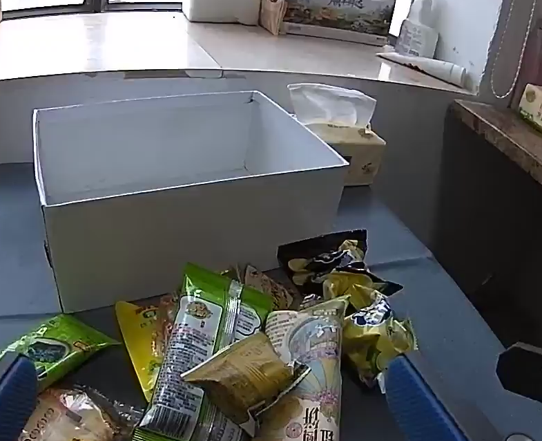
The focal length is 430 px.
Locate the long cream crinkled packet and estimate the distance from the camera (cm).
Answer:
(295, 417), 25.7 cm

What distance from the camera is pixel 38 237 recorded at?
423mm

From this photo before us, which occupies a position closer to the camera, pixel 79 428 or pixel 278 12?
pixel 79 428

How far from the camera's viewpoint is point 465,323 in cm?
43.2

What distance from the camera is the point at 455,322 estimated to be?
430 mm

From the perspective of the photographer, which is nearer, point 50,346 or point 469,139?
point 50,346

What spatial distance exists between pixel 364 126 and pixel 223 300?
15.30 inches

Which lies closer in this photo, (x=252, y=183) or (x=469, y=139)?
(x=252, y=183)

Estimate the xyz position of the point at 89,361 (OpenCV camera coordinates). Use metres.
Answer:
(-0.148, 0.117, 0.314)

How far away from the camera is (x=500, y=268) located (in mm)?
1288

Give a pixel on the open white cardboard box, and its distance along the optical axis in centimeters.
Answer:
(181, 195), 33.5 centimeters

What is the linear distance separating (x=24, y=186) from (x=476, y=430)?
1.860 feet

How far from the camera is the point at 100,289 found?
351 millimetres

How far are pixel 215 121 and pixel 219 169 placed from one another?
0.228ft

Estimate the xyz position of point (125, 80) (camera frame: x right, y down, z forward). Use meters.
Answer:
(-0.197, -0.196, 0.540)

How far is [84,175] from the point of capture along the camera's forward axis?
1.593 feet

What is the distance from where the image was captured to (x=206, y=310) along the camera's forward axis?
0.309m

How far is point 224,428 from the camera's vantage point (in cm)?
25.8

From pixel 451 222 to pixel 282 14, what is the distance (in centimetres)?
63.9
